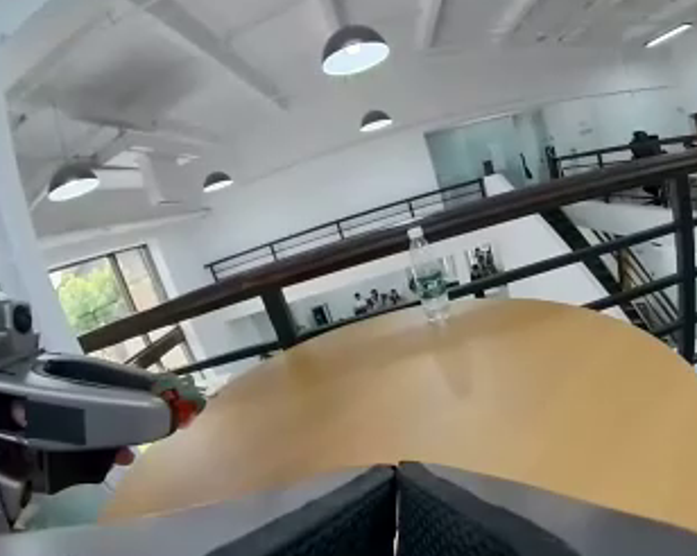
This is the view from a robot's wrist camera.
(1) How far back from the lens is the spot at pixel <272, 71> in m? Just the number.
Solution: 4.86
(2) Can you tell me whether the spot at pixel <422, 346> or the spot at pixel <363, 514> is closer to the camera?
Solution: spot at pixel <363, 514>
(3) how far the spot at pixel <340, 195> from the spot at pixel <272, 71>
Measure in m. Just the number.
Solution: 2.37
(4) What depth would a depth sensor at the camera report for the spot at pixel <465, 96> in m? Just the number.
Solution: 5.40
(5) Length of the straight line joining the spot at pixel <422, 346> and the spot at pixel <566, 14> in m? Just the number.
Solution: 6.50
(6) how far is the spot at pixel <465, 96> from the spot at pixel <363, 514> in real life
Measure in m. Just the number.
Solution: 6.55
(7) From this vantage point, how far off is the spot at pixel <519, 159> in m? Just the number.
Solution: 5.68
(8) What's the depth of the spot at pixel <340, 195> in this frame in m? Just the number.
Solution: 6.21
